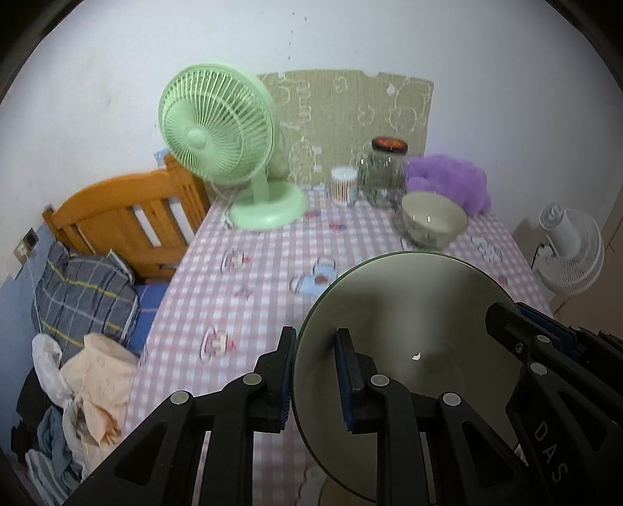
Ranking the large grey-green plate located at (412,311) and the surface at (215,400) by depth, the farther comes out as the large grey-green plate located at (412,311).
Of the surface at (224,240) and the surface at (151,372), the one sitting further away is the surface at (224,240).
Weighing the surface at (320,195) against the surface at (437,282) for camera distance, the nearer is the surface at (437,282).
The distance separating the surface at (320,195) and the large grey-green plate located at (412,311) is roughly 43.8 centimetres.
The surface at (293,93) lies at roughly 39.7 centimetres from the camera.
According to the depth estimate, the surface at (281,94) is 39.8 centimetres from the camera.
